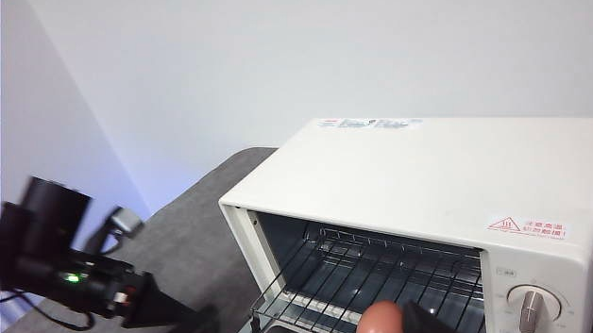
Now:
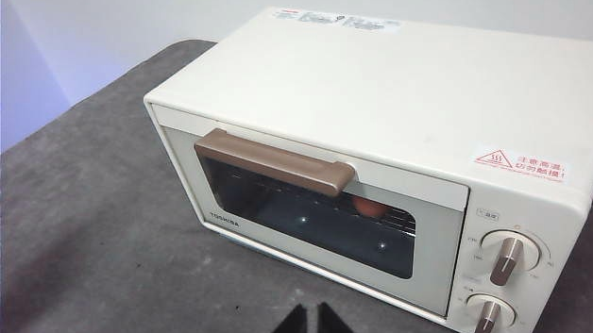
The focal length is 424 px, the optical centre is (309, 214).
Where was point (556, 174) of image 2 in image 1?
[558, 233]
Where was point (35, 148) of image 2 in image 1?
[126, 250]
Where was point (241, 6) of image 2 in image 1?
[291, 117]
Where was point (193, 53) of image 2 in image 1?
[255, 159]
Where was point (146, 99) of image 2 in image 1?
[221, 202]
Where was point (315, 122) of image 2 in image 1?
[355, 207]
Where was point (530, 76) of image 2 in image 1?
[534, 154]
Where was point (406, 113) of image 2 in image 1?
[429, 194]
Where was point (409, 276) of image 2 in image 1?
out of view
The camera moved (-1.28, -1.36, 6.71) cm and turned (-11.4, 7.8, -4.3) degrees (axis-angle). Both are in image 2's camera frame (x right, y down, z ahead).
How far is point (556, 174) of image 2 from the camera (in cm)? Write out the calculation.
Same point in image 1: (558, 233)
Lens distortion: small
Corrected for the turn = (558, 233) rotated by (11.4, -7.8, 4.3) degrees = (488, 165)
Parallax in x = 488 - 556 = -68 px
Pixels from centre = 488 - 309 = 179 px
Depth = (focal length · move right - pixels from centre · move ahead) / parallax = (424 · (-1.28) - 179 · 6.71) / (-68) = (-542.72 - 1201.09) / (-68) = -1743.81 / (-68) = 25.6 cm
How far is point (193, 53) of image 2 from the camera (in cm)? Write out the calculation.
Same point in image 1: (255, 159)
Lens distortion: small
Corrected for the turn = (255, 159) rotated by (11.4, -7.8, 4.3) degrees = (199, 60)
Parallax in y = 60 - 53 = 7 px, too small to triangulate
Estimated depth ≈ 91.3 cm
